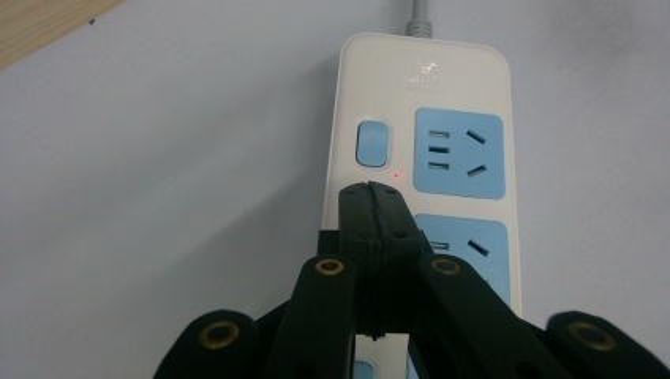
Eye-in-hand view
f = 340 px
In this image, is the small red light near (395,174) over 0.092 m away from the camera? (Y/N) Y
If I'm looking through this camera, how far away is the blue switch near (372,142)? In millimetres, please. It's roughly 127 mm from the lens.
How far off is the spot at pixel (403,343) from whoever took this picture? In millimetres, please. Roughly 109 mm.
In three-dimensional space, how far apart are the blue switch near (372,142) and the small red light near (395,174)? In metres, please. My estimate is 0.015 m.
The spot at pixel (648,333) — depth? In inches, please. 5.6 in or so.
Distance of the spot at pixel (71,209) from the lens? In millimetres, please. Roughly 146 mm.
